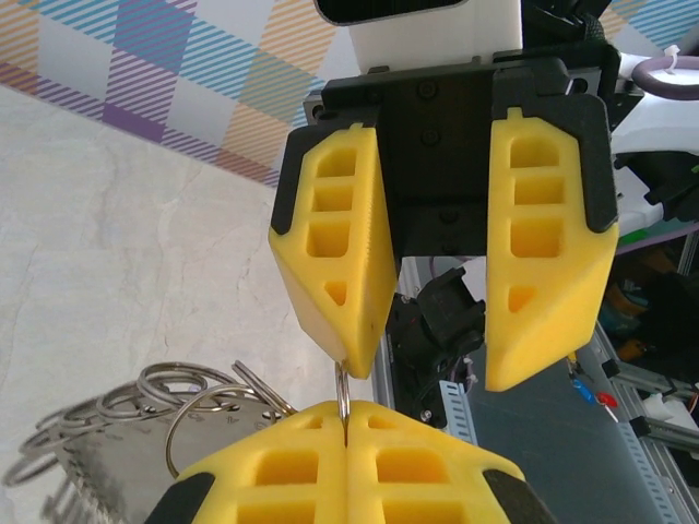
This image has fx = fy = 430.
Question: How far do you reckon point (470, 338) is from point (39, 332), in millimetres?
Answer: approx. 427 mm

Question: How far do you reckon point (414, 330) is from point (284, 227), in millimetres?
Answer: approx. 461 mm

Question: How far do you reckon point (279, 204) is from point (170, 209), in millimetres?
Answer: approx. 486 mm

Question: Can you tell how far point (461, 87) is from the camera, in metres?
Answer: approx. 0.124 m

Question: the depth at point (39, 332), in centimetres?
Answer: approx. 38.1 cm

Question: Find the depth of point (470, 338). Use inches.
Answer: approx. 18.9 in

